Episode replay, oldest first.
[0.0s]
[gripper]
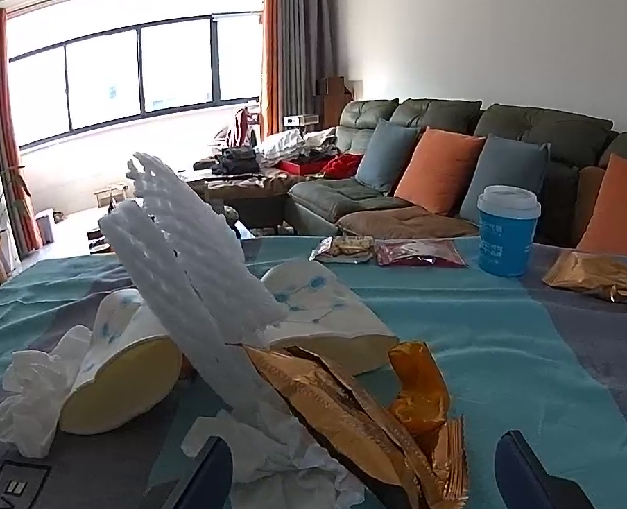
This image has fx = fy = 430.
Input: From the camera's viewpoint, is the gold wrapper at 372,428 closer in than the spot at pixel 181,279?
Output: yep
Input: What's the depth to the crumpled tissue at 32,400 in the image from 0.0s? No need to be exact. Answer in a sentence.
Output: The crumpled tissue at 32,400 in the image from 0.0s sits 19 cm from the camera.
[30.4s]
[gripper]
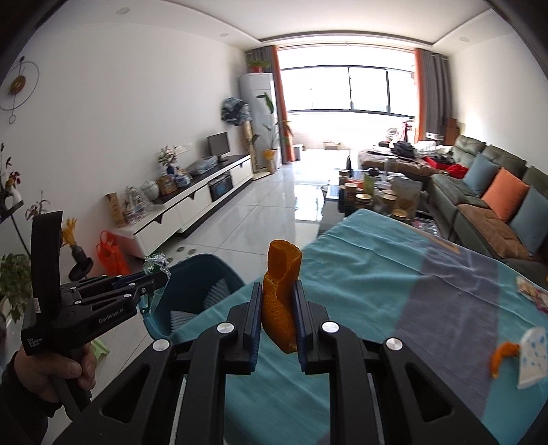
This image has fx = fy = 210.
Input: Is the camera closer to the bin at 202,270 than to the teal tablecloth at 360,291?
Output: nope
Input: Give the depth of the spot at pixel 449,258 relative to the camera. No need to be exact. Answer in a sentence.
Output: The depth at the spot at pixel 449,258 is 28 cm.
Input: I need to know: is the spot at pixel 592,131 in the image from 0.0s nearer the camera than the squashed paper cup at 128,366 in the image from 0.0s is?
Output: nope
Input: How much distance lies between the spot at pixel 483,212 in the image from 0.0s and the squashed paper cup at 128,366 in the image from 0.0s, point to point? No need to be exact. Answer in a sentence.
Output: Taking depth into account, the spot at pixel 483,212 in the image from 0.0s and the squashed paper cup at 128,366 in the image from 0.0s are 32 cm apart.
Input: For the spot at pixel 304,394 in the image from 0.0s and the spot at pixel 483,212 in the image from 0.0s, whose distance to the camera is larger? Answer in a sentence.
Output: Of the spot at pixel 304,394 in the image from 0.0s and the spot at pixel 483,212 in the image from 0.0s, the more remote from the camera is the spot at pixel 483,212 in the image from 0.0s.
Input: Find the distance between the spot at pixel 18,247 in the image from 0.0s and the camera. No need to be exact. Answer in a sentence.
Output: The spot at pixel 18,247 in the image from 0.0s is at a depth of 318 cm.
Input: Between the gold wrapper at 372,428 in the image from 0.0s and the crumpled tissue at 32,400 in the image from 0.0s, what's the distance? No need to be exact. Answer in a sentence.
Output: From the gold wrapper at 372,428 in the image from 0.0s to the crumpled tissue at 32,400 in the image from 0.0s it is 19 cm.
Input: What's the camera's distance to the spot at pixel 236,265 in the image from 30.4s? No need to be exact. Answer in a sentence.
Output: The spot at pixel 236,265 in the image from 30.4s is at a depth of 147 cm.
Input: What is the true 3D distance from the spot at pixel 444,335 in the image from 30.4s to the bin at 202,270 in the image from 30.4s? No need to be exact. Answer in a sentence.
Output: The spot at pixel 444,335 in the image from 30.4s and the bin at 202,270 in the image from 30.4s are 47 cm apart.
